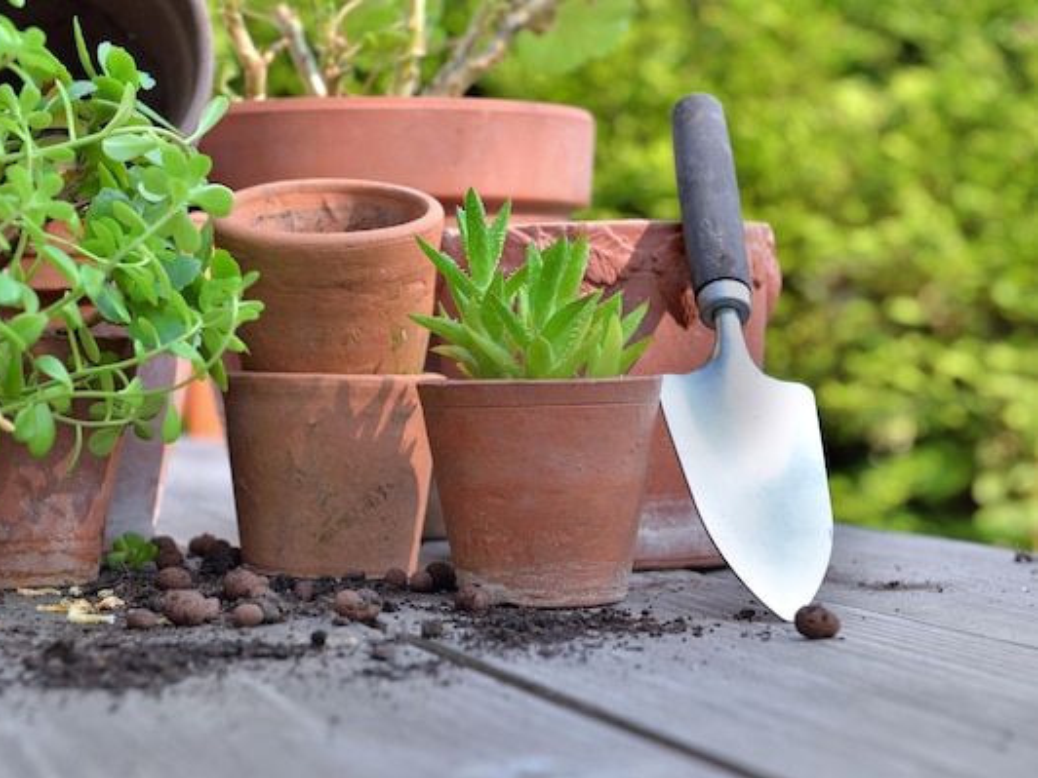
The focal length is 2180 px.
### Say which is physically larger, the large terracotta pot @ x=414, y=149 or the garden trowel @ x=736, y=398.
the garden trowel

### Which is closer to where the photo was taken from, the terracotta pot with succulent @ x=537, y=422 or the large terracotta pot @ x=414, y=149?
the terracotta pot with succulent

### I'd like the distance from the camera to the garden trowel @ x=736, y=398.
approximately 114.3 cm

### How much length does the terracotta pot with succulent @ x=537, y=422 have?
approximately 20.0 cm

### I'm about to grab the garden trowel @ x=736, y=398. How wide is it?
approximately 7.7 cm

### 19 cm wide hole, the terracotta pot with succulent @ x=537, y=422 pass or not
(yes/no)
yes

